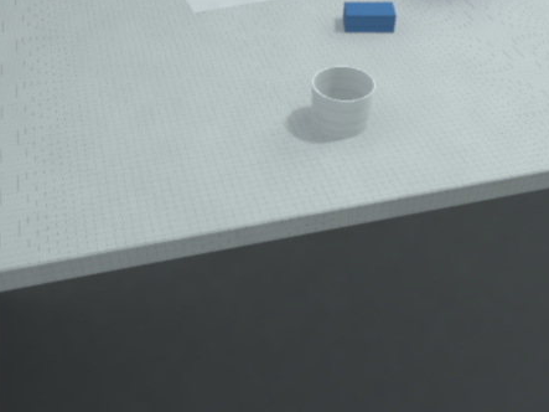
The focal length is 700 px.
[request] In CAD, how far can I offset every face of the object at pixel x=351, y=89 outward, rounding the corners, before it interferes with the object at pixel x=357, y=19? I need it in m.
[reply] 0.165 m
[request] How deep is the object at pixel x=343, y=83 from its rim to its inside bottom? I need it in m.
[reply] 0.048 m
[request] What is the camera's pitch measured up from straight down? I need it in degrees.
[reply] 47°
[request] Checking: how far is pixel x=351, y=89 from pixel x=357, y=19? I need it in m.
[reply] 0.170 m
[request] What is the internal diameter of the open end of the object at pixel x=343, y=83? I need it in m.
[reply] 0.066 m
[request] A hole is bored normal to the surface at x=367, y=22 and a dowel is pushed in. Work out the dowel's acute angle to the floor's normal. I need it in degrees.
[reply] 90°
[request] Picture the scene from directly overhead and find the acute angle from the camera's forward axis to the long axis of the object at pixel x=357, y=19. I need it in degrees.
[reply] 89°
